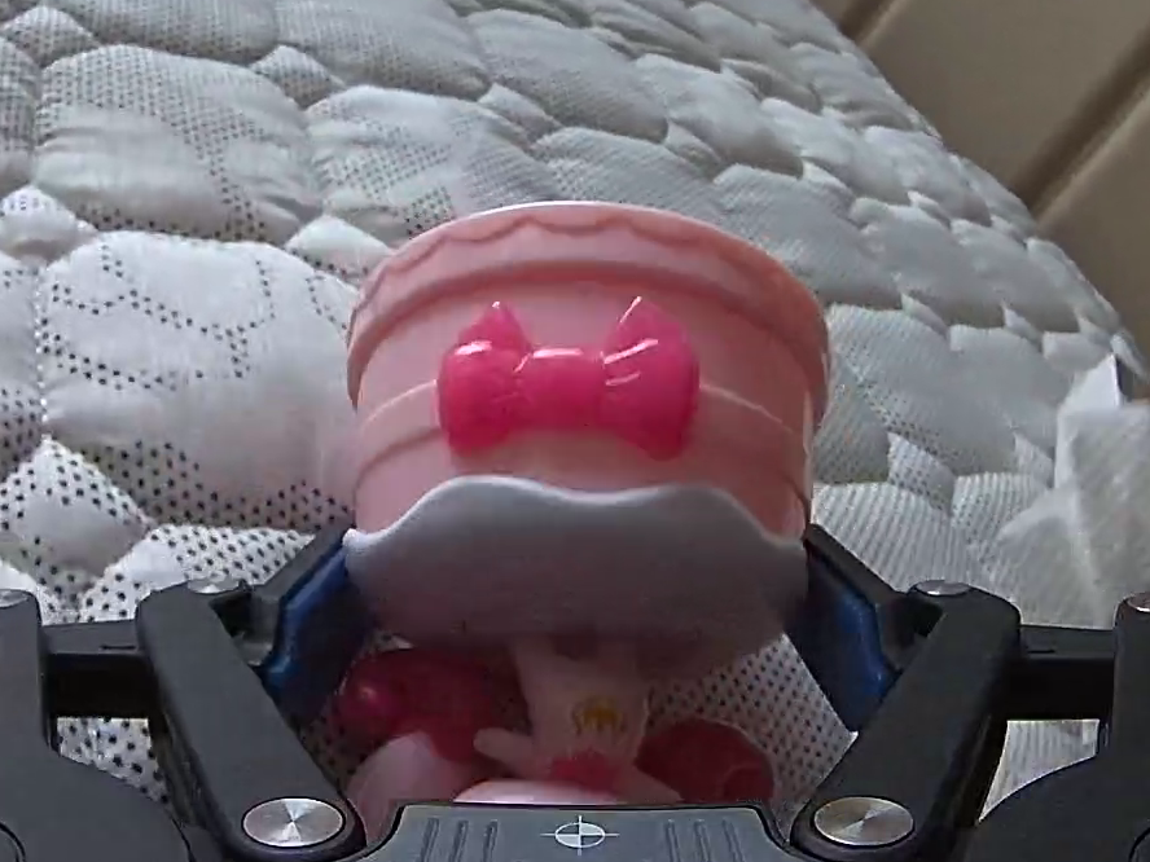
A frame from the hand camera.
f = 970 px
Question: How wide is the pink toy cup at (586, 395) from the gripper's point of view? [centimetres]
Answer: Something like 5.9 centimetres.

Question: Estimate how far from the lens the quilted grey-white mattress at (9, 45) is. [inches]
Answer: I'd estimate 7.4 inches.

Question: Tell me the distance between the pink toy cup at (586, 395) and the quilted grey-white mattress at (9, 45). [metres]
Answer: Around 0.171 metres.

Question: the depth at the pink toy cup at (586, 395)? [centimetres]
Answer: Roughly 10.5 centimetres from the viewpoint.

